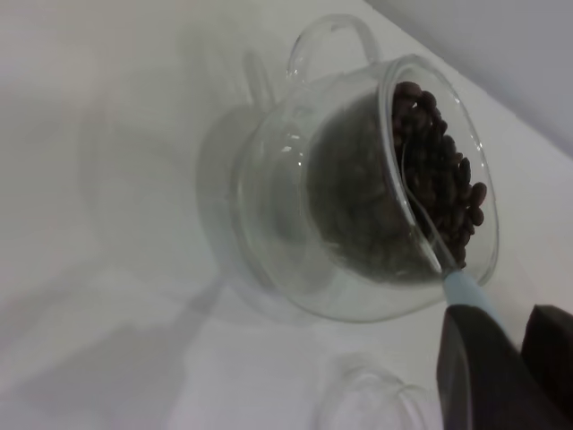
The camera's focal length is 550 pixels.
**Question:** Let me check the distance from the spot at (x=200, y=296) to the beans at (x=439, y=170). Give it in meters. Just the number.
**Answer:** 0.101

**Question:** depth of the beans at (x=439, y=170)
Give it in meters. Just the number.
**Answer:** 0.210

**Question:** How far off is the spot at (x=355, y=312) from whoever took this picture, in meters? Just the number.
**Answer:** 0.269

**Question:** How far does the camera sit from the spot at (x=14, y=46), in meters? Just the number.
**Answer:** 0.169

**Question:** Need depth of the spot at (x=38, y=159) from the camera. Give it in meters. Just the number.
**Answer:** 0.164

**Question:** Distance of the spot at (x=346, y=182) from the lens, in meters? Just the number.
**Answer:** 0.190

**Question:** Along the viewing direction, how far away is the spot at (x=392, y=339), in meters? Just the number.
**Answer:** 0.289

